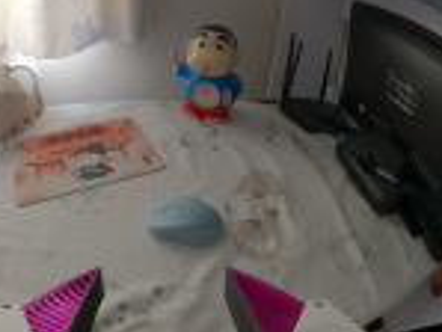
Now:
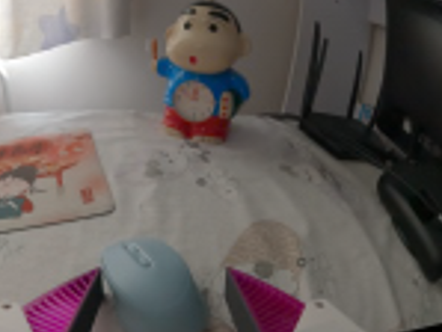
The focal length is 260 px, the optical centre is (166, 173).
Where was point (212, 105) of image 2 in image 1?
[217, 97]
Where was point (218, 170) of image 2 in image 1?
[224, 140]
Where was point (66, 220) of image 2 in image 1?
[139, 175]
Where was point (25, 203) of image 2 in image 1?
[105, 167]
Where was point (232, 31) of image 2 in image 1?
[232, 48]
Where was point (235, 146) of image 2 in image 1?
[234, 124]
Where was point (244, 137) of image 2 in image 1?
[240, 118]
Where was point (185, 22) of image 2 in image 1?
[199, 42]
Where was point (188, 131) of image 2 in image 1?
[201, 115]
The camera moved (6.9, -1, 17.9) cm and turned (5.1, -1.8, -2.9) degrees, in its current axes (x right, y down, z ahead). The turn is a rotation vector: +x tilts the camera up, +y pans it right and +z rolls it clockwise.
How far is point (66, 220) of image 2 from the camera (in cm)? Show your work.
Match in image 1: (139, 175)
Lens distortion: too large to triangulate
Estimated depth ≈ 24.8 cm
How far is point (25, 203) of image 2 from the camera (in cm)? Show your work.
Match in image 1: (105, 167)
Lens distortion: too large to triangulate
Estimated depth ≈ 26.2 cm
